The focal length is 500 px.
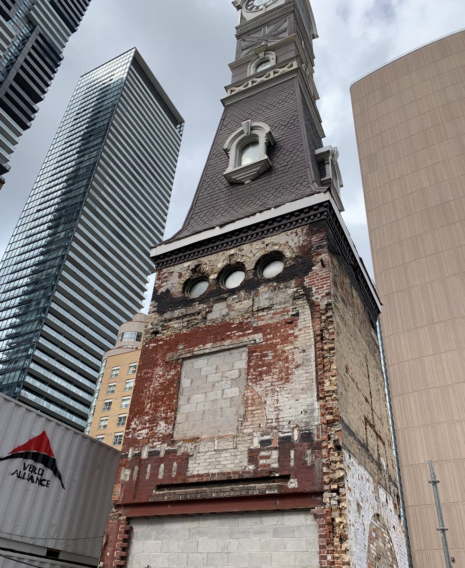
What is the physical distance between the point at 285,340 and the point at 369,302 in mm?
5644

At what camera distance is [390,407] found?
47281 millimetres

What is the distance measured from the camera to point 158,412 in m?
12.7

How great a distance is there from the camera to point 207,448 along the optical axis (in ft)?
37.6

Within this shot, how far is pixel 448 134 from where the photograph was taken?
56156mm

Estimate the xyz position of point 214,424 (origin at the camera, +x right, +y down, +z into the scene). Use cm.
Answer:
(-44, 331, 1180)

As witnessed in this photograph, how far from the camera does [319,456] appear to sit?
10.1 m

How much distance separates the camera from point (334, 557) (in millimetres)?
9102

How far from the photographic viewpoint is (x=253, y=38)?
2400 cm

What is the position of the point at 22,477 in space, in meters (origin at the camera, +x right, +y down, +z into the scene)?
(-5.00, 4.62, 11.95)

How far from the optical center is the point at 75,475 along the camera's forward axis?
13.6 m

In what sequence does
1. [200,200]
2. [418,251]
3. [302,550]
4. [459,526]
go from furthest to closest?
[418,251], [459,526], [200,200], [302,550]

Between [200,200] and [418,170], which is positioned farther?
[418,170]

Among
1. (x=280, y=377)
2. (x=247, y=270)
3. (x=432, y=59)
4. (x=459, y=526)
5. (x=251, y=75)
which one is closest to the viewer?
(x=280, y=377)

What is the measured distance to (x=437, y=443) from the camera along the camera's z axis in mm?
41625

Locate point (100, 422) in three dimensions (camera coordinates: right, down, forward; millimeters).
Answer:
(-17531, 18313, 66250)

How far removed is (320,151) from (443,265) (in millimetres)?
36602

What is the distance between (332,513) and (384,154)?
187 feet

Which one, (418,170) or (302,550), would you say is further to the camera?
(418,170)

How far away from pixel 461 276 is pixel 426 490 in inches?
784

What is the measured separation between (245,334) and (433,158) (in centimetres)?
5086

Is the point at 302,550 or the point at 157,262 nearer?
the point at 302,550

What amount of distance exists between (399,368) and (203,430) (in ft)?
127
